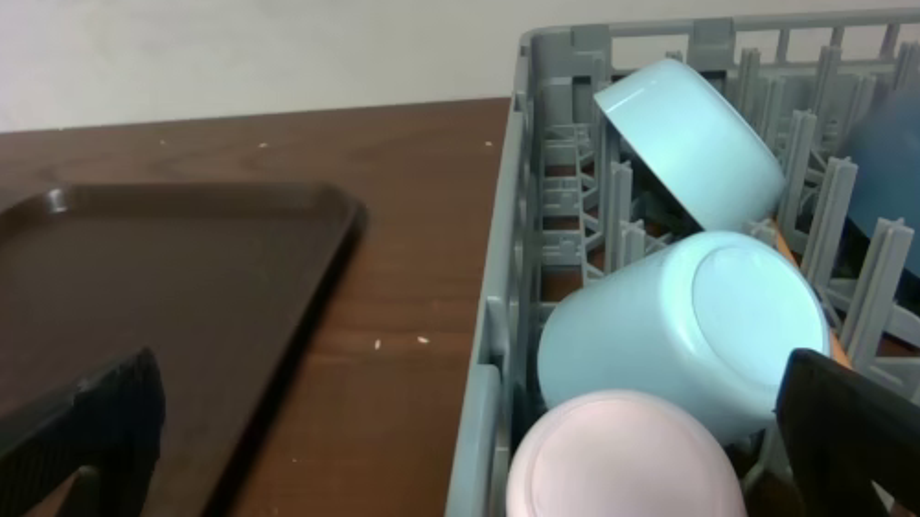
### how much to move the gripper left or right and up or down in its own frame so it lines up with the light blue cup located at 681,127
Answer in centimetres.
right by 9.7 cm, down by 2.5 cm

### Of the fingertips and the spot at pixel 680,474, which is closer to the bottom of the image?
the spot at pixel 680,474

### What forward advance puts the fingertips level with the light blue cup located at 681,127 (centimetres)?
20.3 cm

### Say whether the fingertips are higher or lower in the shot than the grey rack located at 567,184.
lower

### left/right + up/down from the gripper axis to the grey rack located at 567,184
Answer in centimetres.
right by 6.3 cm, down by 11.2 cm

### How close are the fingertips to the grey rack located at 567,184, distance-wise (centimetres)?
35.1 cm

